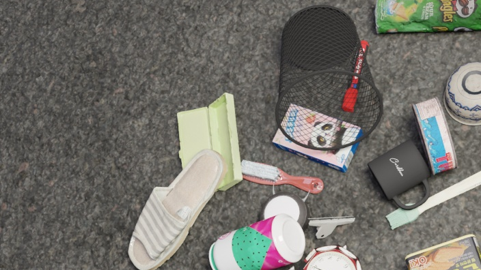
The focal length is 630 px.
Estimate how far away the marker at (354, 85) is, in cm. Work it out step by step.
Edge pixels: (366, 41), (346, 111)
True size across the line of sight ≈ 14.2 cm
Size in pixels = sqrt((366 - 346)^2 + (111 - 41)^2) = 73 px
Depth = focal length * true size / size in pixels = 630 * 14.2 / 73 = 122.5 cm
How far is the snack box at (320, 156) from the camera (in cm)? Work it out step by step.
Edge pixels: (278, 129), (350, 162)
True size across the line of sight ≈ 15.2 cm
Size in pixels = sqrt((350 - 278)^2 + (162 - 129)^2) = 79 px
Depth = focal length * true size / size in pixels = 630 * 15.2 / 79 = 121.2 cm
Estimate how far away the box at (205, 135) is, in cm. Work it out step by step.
Edge pixels: (213, 101), (223, 190)
True size across the line of sight ≈ 17.8 cm
Size in pixels = sqrt((223 - 213)^2 + (190 - 101)^2) = 90 px
Depth = focal length * true size / size in pixels = 630 * 17.8 / 90 = 124.6 cm
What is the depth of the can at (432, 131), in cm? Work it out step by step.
Edge pixels: (425, 100), (446, 170)
True size across the line of sight ≈ 12.8 cm
Size in pixels = sqrt((446 - 425)^2 + (170 - 100)^2) = 73 px
Depth = focal length * true size / size in pixels = 630 * 12.8 / 73 = 110.5 cm
